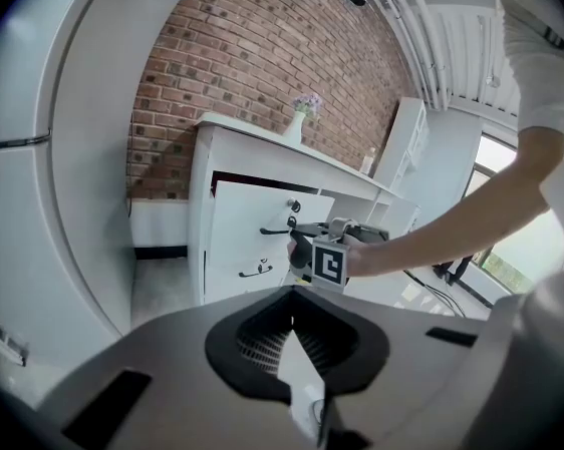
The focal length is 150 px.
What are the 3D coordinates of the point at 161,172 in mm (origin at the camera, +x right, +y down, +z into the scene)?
(-580, -237, 596)

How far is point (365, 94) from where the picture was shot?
0.929 meters

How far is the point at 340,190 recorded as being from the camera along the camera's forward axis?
20.51 inches

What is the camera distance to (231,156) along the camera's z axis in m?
0.260

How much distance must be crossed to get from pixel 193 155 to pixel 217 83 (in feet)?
1.187

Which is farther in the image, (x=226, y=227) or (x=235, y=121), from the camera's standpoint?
(x=226, y=227)

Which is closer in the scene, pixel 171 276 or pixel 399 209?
pixel 171 276

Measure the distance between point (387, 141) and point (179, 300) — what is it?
2256 millimetres

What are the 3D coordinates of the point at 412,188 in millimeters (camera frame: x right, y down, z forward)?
(2220, -585, 2005)

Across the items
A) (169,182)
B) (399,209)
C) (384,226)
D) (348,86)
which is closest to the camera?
(169,182)

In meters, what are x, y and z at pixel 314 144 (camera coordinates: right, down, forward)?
(0.230, -0.576, 0.980)

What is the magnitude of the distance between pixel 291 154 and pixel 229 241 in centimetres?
24.4

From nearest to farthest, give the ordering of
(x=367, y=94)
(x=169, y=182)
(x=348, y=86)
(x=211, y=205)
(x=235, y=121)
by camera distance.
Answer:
1. (x=235, y=121)
2. (x=211, y=205)
3. (x=169, y=182)
4. (x=348, y=86)
5. (x=367, y=94)

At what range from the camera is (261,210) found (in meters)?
0.341

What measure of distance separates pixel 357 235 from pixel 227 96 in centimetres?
80.5

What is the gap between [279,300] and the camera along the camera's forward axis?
0.097 meters

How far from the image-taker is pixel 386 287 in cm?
114.5

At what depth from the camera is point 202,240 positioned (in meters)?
0.319

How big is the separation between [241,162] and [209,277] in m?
0.299

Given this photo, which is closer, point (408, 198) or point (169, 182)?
point (169, 182)

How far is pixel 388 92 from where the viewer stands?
3.400 ft

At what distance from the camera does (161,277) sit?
67.2 centimetres

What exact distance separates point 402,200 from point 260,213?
1644 mm
